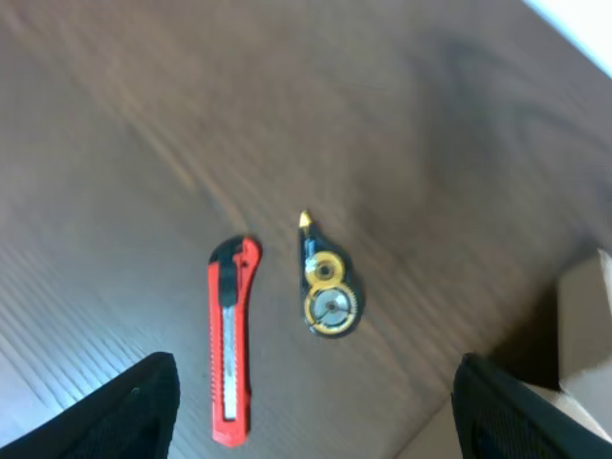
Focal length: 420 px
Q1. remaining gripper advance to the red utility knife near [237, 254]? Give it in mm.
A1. It's 199 mm.

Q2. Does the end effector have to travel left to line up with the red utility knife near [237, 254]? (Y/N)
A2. Y

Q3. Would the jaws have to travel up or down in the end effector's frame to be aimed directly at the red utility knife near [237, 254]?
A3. It's down.

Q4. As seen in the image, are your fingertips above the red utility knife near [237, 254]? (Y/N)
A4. N.

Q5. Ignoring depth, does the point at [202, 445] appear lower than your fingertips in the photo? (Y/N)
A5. Y.

